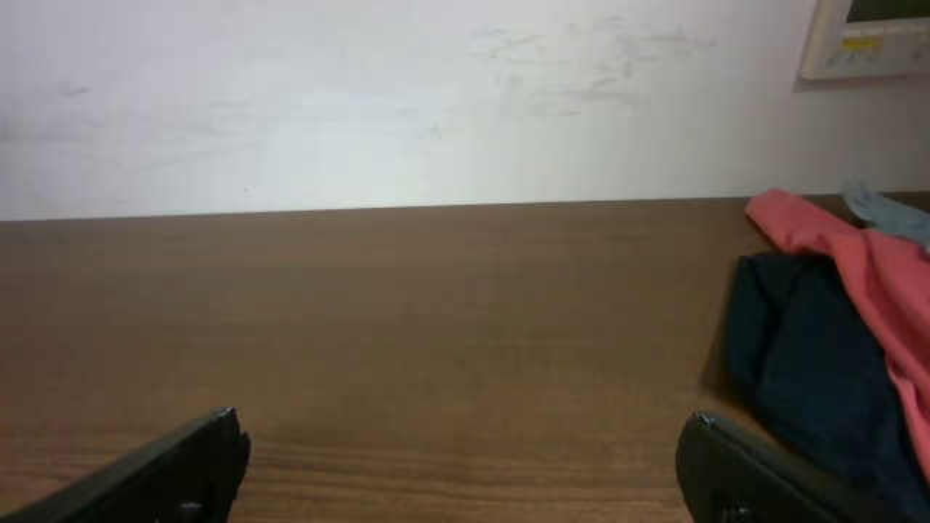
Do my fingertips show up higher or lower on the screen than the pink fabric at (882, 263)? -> lower
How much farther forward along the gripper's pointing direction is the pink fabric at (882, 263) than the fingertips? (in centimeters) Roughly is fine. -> approximately 25 cm
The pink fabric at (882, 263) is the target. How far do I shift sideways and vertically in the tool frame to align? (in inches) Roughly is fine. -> 12 in right, then 3 in down
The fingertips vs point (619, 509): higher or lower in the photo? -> higher
